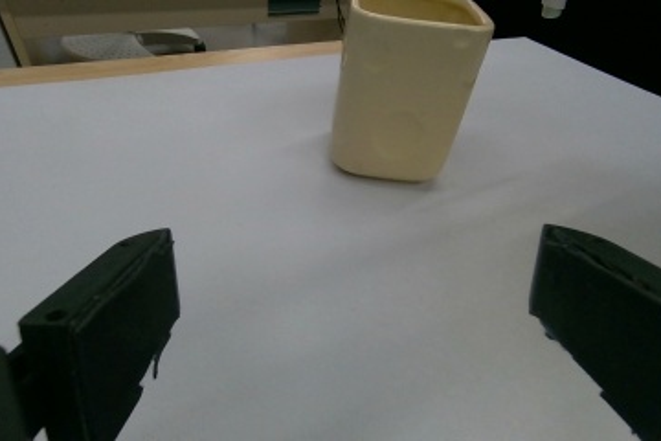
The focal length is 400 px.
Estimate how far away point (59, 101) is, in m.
0.332
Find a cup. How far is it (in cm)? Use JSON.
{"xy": [415, 41], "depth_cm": 21.9}
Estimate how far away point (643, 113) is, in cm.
42.4
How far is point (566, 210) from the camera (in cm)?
28.5
